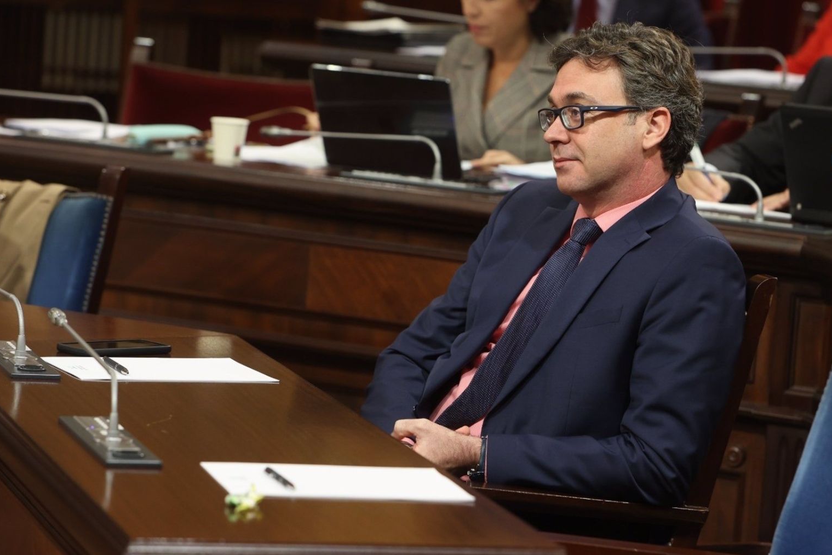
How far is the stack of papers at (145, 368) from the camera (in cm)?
372.3
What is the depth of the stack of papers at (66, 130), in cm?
714.8
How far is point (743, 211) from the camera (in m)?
5.902
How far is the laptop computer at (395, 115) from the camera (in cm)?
627.3
